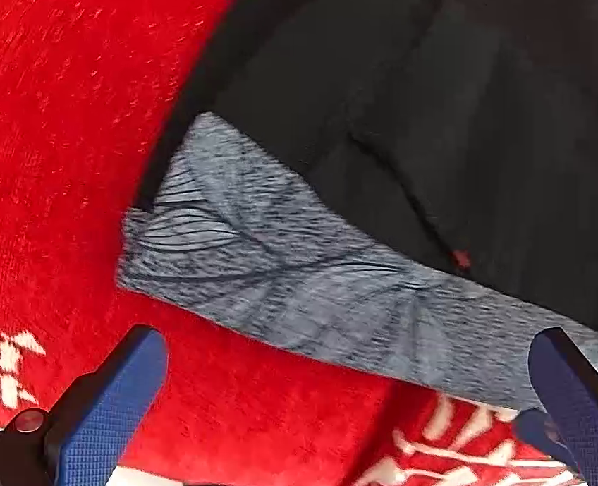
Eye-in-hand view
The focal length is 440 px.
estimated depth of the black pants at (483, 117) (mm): 220
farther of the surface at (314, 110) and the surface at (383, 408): surface at (383, 408)
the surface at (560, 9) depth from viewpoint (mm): 266
